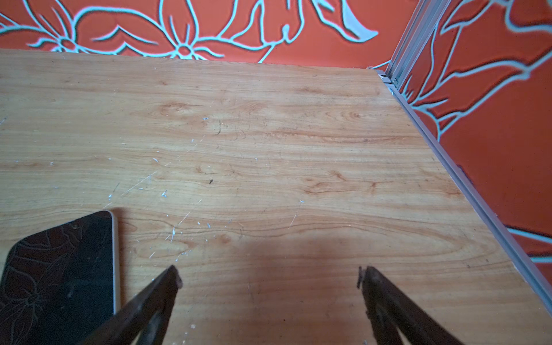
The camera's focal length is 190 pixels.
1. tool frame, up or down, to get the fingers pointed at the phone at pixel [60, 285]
It's down in the gripper's frame.
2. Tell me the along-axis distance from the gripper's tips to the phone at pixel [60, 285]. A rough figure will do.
3 cm in the pointing direction.
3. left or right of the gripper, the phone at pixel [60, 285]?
Hmm, left.
